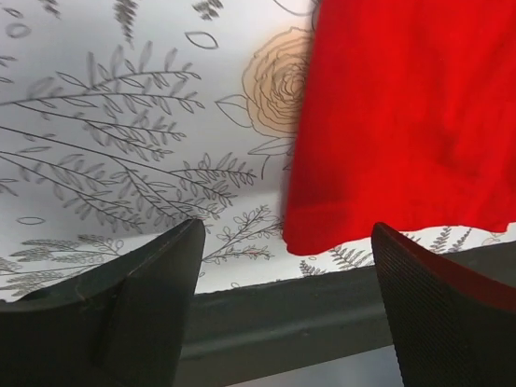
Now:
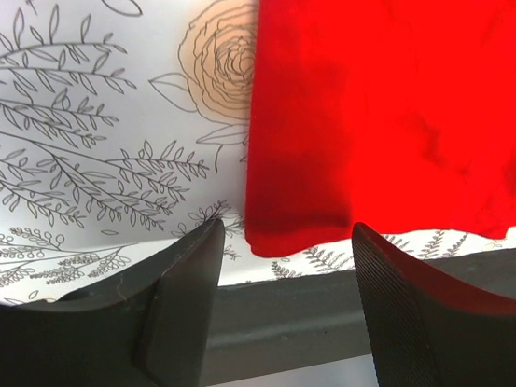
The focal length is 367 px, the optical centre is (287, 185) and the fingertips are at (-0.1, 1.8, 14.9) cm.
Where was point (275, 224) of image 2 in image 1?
[308, 225]
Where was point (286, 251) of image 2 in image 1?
[317, 249]
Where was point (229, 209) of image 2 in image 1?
[269, 212]
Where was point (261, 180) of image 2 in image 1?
[300, 186]
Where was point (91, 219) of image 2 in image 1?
[149, 225]
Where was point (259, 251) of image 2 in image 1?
[295, 250]
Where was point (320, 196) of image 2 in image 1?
[349, 198]
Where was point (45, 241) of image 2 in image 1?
[106, 246]
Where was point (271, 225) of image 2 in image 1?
[307, 226]
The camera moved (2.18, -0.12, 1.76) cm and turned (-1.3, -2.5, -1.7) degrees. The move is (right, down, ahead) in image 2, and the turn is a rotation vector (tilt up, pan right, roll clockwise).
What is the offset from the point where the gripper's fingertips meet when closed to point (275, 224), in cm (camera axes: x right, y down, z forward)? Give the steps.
In image 1: (308, 225)
Lens distortion: small
Without the rotation = (308, 225) rotated by (1.3, 2.5, 1.7) degrees = (323, 218)
Parallax in x = 323 - 275 = 48 px
Pixels from centre = 323 - 287 = 36 px
Depth = (focal length * move right - pixels from centre * move ahead) / parallax = (367 * 2.18 - 36 * 1.76) / 48 = (800.06 - 63.36) / 48 = 736.7 / 48 = 15.3 cm
Right of the camera = (x - centre x) * depth / focal length = (275 - 287) * 15.3 / 367 = -0.5 cm
Down from the camera = (y - centre y) * depth / focal length = (224 - 185) * 15.3 / 367 = 1.6 cm
From the fingertips = (right, down, depth) - fingertips = (-0.5, 1.6, 15.3) - (-0.1, 1.8, 14.9) = (-0.4, -0.2, 0.4) cm
Between the fingers? yes
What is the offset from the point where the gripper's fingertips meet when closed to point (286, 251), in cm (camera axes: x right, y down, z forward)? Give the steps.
In image 1: (317, 249)
Lens distortion: small
Without the rotation = (317, 249) rotated by (1.3, 2.5, 1.7) degrees = (331, 242)
Parallax in x = 331 - 286 = 45 px
Pixels from centre = 331 - 287 = 44 px
Depth = (focal length * move right - pixels from centre * move ahead) / parallax = (367 * 2.18 - 44 * 1.76) / 45 = (800.06 - 77.44) / 45 = 722.62 / 45 = 16.1 cm
Right of the camera = (x - centre x) * depth / focal length = (286 - 287) * 16.1 / 367 = 0.0 cm
Down from the camera = (y - centre y) * depth / focal length = (251 - 185) * 16.1 / 367 = 2.9 cm
From the fingertips = (right, down, depth) - fingertips = (0.0, 2.9, 16.1) - (-0.1, 1.8, 14.9) = (0.1, 1.1, 1.2) cm
Between the fingers? maybe
